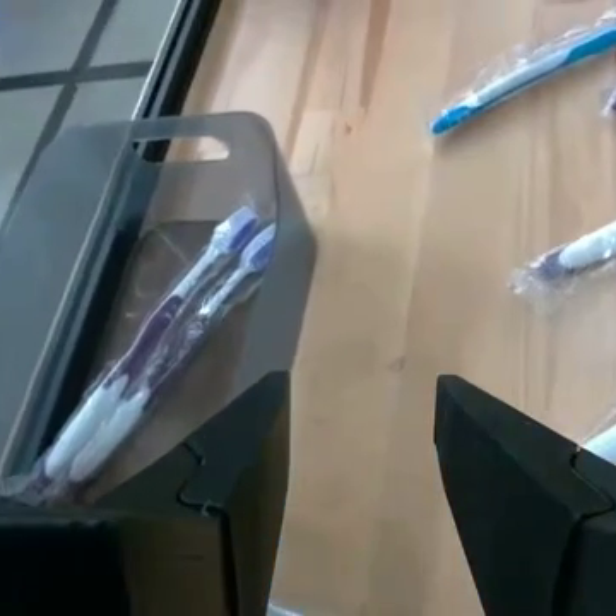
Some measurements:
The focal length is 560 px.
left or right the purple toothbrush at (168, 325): left
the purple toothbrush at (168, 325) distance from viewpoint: 30 cm
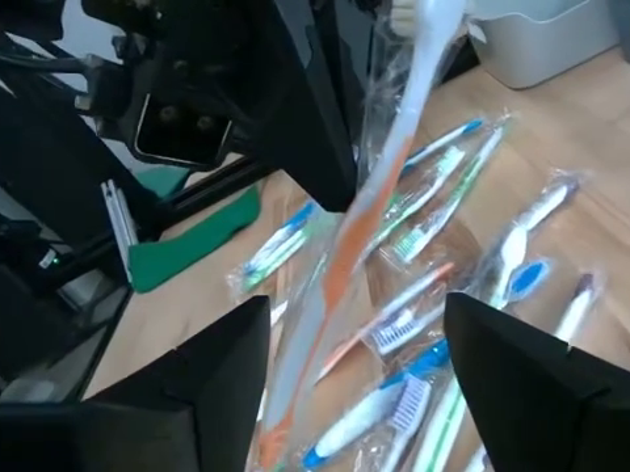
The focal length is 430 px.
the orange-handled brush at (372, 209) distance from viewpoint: 11 cm
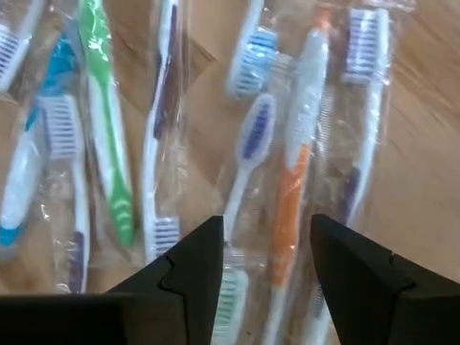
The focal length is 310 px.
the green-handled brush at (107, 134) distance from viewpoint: 14 cm
